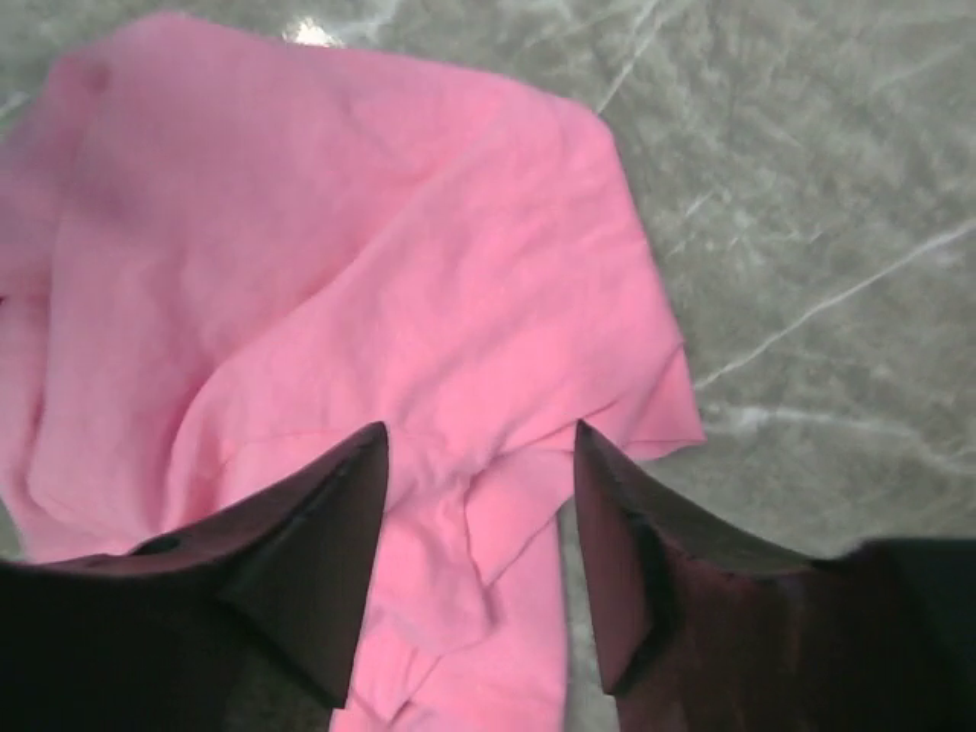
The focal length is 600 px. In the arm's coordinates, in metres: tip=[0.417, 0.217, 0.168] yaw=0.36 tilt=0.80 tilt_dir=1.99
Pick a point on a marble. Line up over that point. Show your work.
Marble: at (798, 133)
Where the gripper would land: (507, 383)
Error right in the picture ≈ 0.134 m
Error up in the picture ≈ 0.115 m
Picture right, in the arm's axes = (cos(yaw), sin(yaw)) = (cos(0.36), sin(0.36)) = (0.936, 0.352)
Picture up, in the arm's axes = (-sin(yaw), cos(yaw)) = (-0.352, 0.936)
Move = error right × picture right + error up × picture up = 0.134 × (0.936, 0.352) + 0.115 × (-0.352, 0.936) = (0.085, 0.155) m
Target = tip + move = (0.417, 0.217) + (0.085, 0.155) = (0.502, 0.372) m
Length of the move = √(0.085² + 0.155²) = 0.177 m
Lined up already (within 0.02 m)? 0.177 ≥ 0.02, so no
